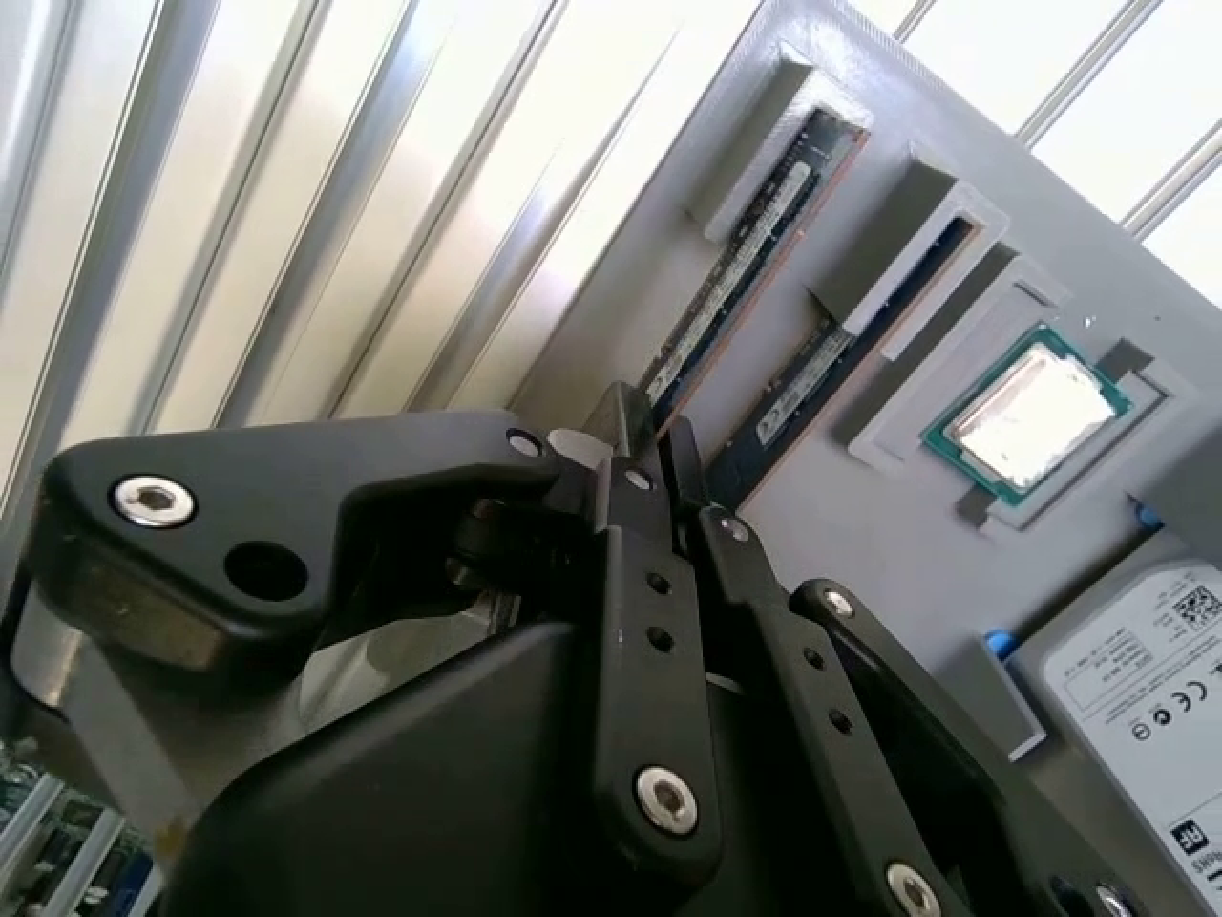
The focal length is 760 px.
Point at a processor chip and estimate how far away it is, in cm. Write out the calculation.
Position in the image: (1041, 402)
Edge pixels: (969, 475), (1085, 364)
Size in the image = √((1085 − 969)² + (475 − 364)²) = 161 px
Real size ≈ 3.7 cm
Depth = focal length × real size ÷ size in the image = 760 × 3.7 ÷ 161 = 17.5 cm
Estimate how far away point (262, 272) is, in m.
0.176
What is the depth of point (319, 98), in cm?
15.8
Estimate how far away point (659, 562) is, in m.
0.097
